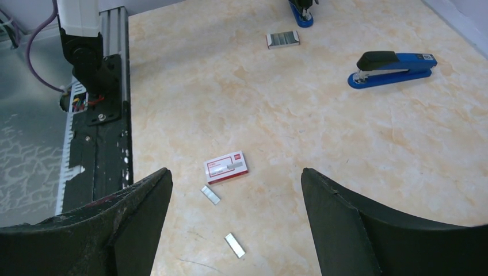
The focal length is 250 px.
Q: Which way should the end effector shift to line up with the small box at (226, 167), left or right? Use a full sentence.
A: The small box at (226, 167) is positioned to the gripper's left.
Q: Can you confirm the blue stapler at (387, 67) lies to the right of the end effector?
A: Yes.
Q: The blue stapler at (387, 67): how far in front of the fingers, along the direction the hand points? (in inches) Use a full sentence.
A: Depth-wise, along the approach, the blue stapler at (387, 67) lies in front of the fingers by 11.7 inches.
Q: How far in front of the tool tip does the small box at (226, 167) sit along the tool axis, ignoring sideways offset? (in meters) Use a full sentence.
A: Only counting the approach direction, the small box at (226, 167) is forward of the fingertip plane by 0.153 meters.
